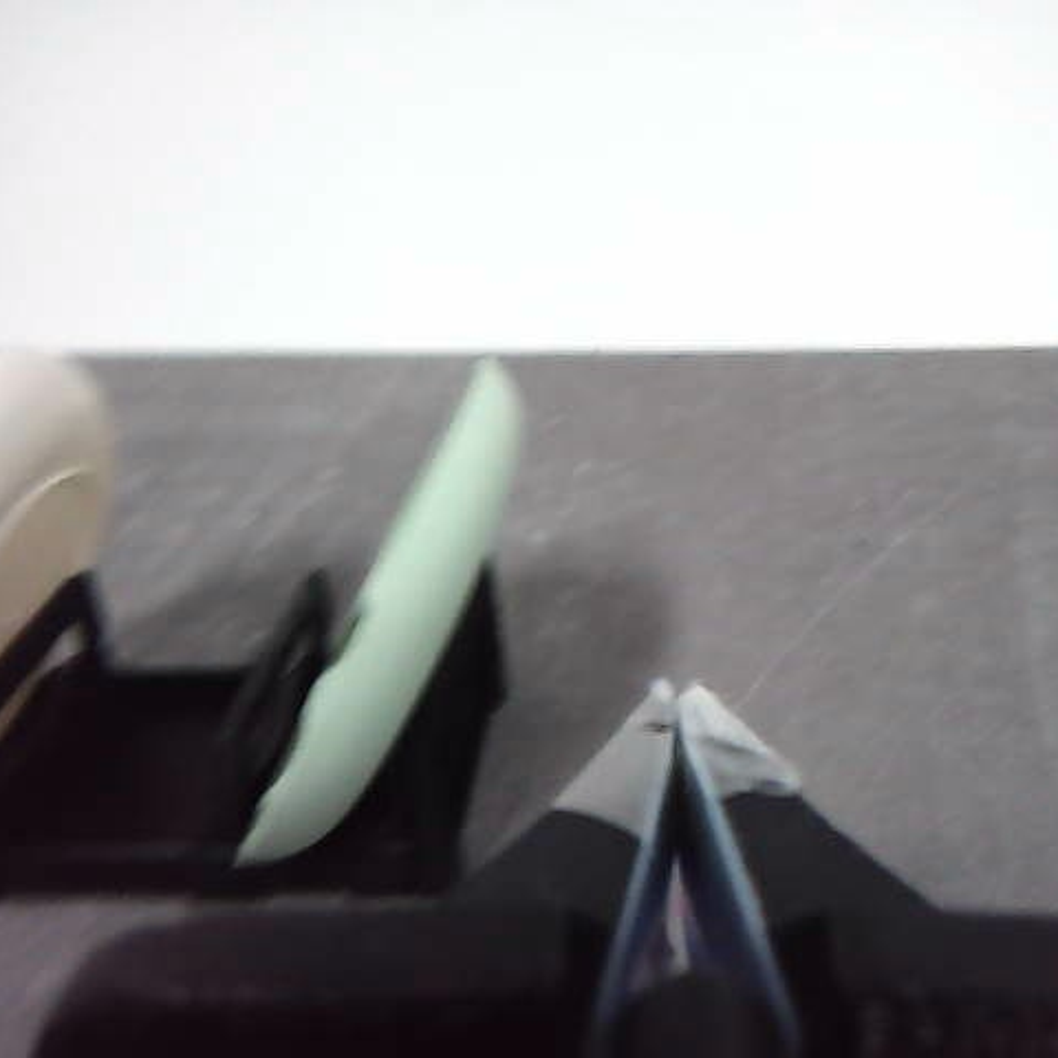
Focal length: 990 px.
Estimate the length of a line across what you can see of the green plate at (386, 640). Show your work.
Physical span ≈ 17.2 cm
Edge pixels: (288, 857), (514, 391)
Span in the image = √((514 - 288)² + (857 - 391)²) = 518 px
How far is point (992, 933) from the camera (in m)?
0.057
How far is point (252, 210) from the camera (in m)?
0.766
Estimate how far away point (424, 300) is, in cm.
80.2
